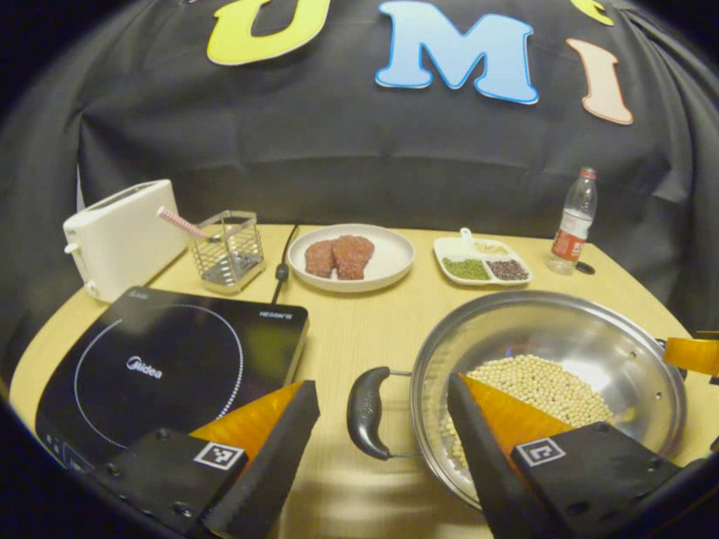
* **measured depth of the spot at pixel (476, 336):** 0.249 m.
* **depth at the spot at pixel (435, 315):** 0.366 m.
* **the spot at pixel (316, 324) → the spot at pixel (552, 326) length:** 0.291 m.
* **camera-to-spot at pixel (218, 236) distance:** 0.354 m.
